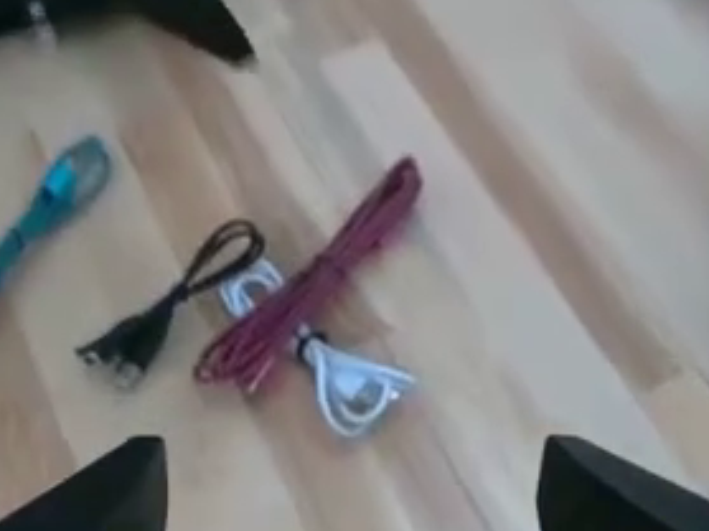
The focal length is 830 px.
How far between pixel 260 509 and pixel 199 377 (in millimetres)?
73

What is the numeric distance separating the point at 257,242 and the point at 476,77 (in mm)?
182

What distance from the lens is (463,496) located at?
38.7cm

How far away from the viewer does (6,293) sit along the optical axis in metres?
0.428

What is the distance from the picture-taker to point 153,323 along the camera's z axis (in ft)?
1.337

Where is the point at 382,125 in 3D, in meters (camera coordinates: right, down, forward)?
(0.015, -0.083, 0.503)

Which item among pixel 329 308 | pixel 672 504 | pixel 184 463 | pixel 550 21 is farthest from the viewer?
pixel 550 21

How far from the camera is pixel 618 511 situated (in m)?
0.085

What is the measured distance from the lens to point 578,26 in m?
0.557

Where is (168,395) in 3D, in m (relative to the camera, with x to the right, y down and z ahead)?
(-0.094, 0.066, 0.404)

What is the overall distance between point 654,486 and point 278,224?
383mm

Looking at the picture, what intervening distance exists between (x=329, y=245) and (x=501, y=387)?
0.377ft

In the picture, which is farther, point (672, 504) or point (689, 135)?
point (689, 135)

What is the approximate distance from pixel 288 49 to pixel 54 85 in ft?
0.489

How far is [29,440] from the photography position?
1.265ft

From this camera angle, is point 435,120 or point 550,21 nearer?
point 435,120

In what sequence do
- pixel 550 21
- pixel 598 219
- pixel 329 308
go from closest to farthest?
pixel 329 308 → pixel 598 219 → pixel 550 21

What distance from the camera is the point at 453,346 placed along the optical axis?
42.8 centimetres

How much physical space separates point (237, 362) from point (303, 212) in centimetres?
11.0

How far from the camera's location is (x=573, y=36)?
21.69 inches

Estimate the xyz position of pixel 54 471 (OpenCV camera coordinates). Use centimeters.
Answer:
(-14.5, 9.9, 37.8)

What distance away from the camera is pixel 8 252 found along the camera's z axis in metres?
0.426

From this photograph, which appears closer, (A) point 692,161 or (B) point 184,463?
(B) point 184,463
